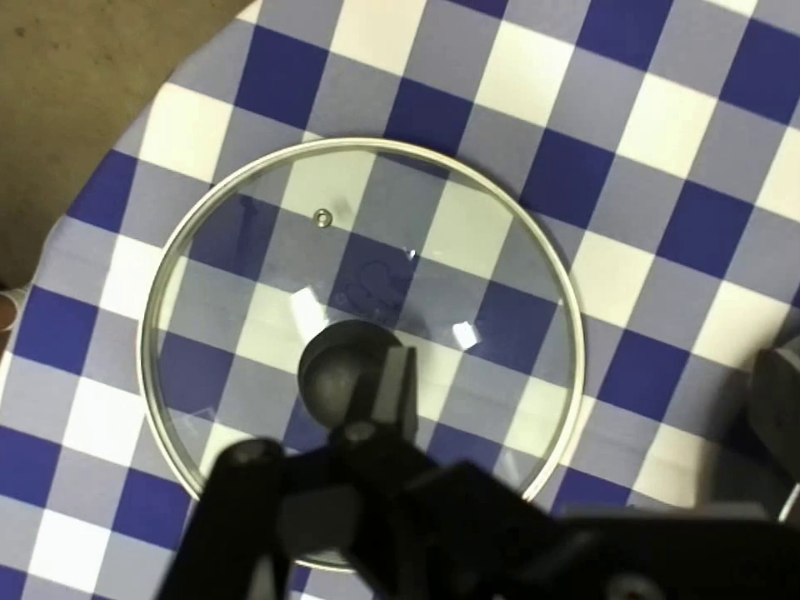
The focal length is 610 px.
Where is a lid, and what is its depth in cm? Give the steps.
Position in the image: (356, 227)
Edges: (144, 317), (580, 319)
Size in pixels = sqrt((580 - 144)**2 + (319 - 317)**2) = 436 px
Actual size ~ 24.2 cm
Distance = focal length * actual size / size in pixels = 610 * 24.2 / 436 = 33.9 cm
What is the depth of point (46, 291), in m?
0.343
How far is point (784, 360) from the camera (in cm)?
14.7
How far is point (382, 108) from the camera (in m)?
0.322
